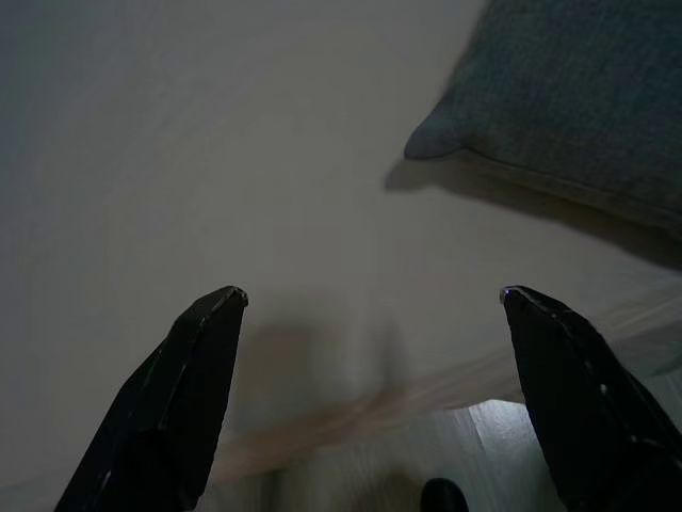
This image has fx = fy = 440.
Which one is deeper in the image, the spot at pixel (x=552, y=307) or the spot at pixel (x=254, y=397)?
The spot at pixel (x=254, y=397).
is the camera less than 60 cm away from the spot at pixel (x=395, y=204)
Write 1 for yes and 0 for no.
1
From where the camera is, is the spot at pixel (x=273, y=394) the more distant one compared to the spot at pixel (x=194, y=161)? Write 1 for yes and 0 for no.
0
